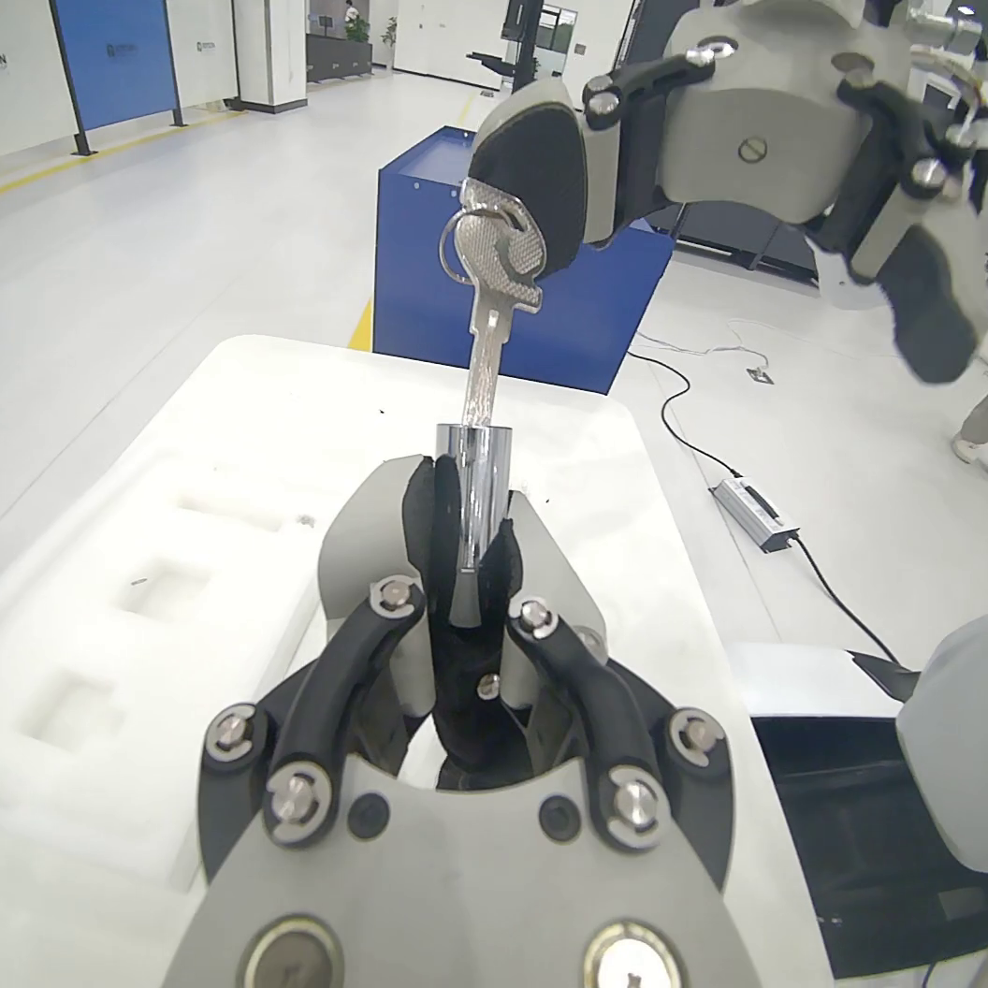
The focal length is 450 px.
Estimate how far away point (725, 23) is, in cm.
12.2
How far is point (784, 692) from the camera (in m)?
0.674
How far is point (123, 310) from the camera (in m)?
1.708
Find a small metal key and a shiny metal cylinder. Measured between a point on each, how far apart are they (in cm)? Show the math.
Small metal key: pixel (500, 241), depth ≈ 11.1 cm
Shiny metal cylinder: pixel (479, 451), depth ≈ 10.2 cm
Difference across the image ≈ 5.4 cm
Depth difference = 11.1 - 10.2 = 0.9 cm
Straight-line distance = √(difference across the image² + depth difference²) = √(5.4² + 0.9²) = 5.5 cm
